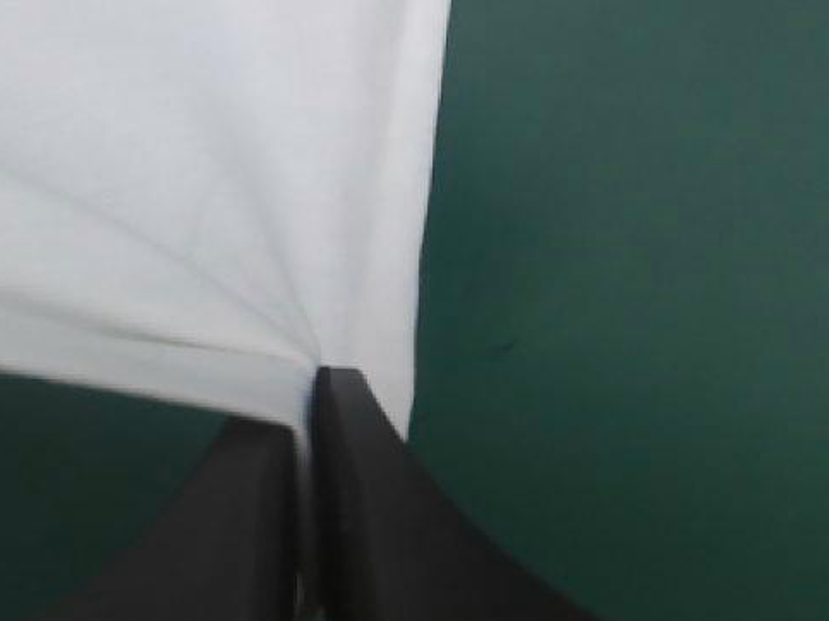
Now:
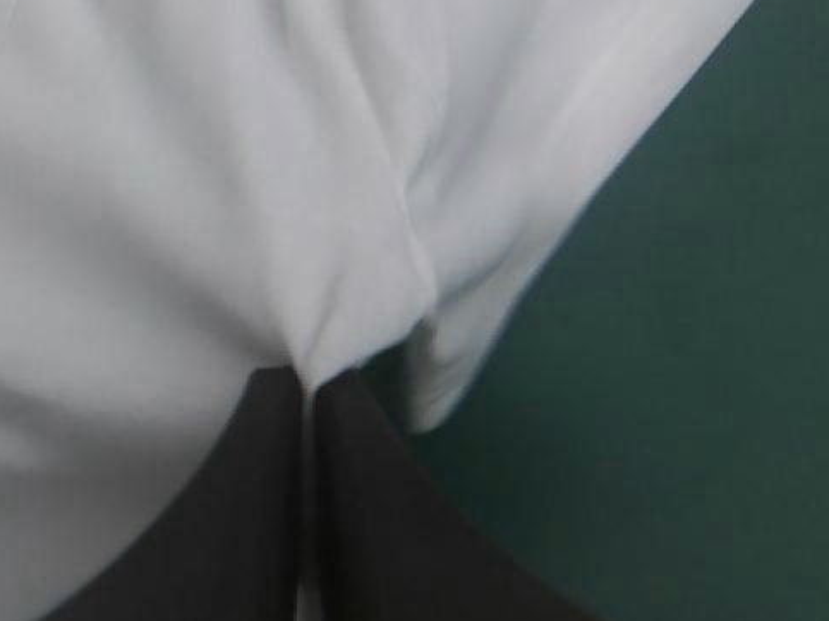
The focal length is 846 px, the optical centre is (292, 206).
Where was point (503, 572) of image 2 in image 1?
on the gripper
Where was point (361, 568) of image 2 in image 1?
on the gripper
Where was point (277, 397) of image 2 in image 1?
on the gripper
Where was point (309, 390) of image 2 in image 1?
on the gripper
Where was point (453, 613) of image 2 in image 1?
on the gripper
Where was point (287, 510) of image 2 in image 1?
on the gripper
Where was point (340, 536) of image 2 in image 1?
on the gripper
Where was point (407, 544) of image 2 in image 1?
on the gripper
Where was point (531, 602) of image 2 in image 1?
on the gripper
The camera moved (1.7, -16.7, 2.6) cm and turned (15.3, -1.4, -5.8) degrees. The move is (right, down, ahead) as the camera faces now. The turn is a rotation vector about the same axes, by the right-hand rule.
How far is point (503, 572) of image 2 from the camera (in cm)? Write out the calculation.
In image 1: it moves with the camera, so can't triangulate
Estimated depth ≈ 7.2 cm
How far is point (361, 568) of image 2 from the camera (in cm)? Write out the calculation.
In image 1: it moves with the camera, so can't triangulate
Estimated depth ≈ 7.3 cm
